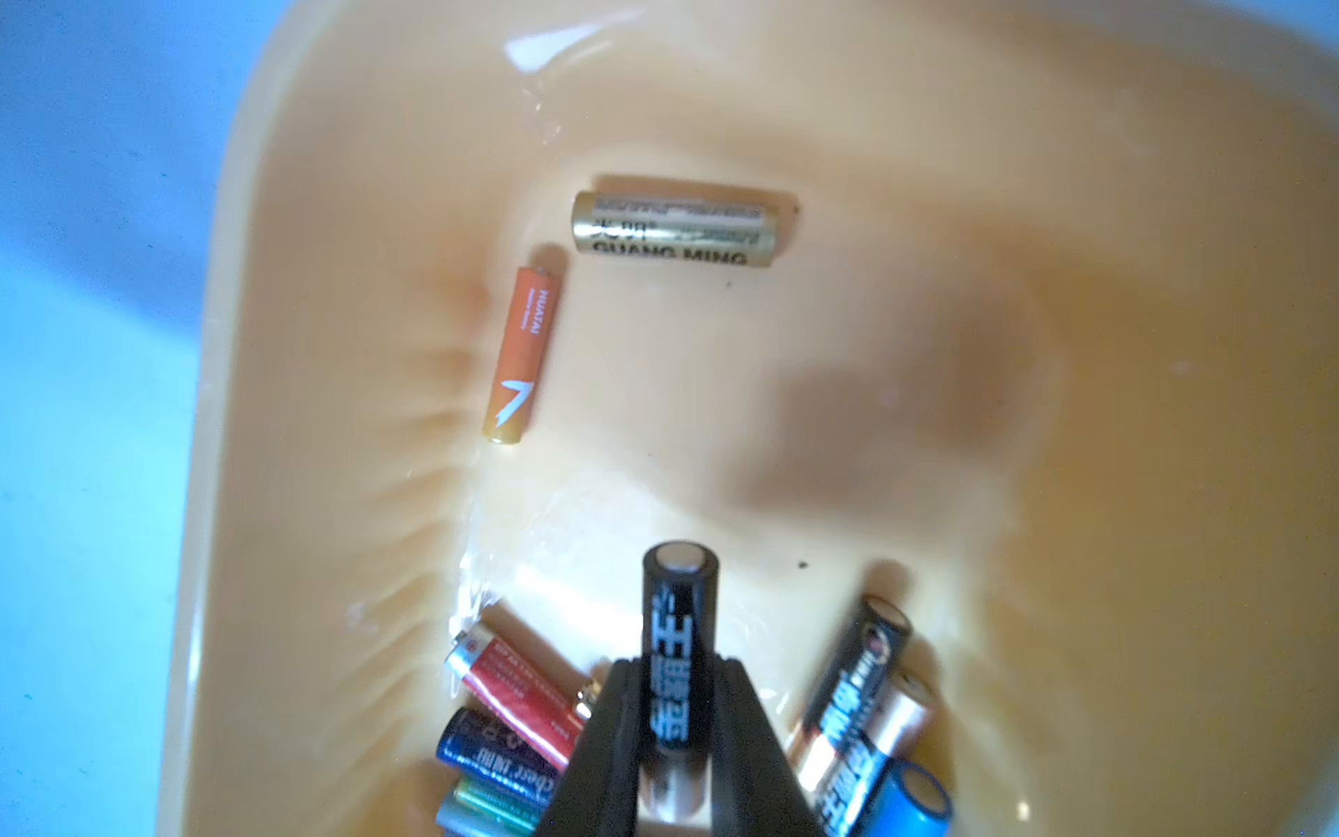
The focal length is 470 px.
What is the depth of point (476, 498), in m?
0.136
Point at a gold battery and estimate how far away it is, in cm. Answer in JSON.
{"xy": [621, 224], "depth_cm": 10.9}
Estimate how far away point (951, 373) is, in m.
0.113
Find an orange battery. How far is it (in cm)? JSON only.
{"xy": [537, 286], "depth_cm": 11.5}
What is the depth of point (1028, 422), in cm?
11.3
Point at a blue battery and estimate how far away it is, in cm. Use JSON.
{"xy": [476, 745], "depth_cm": 13.7}
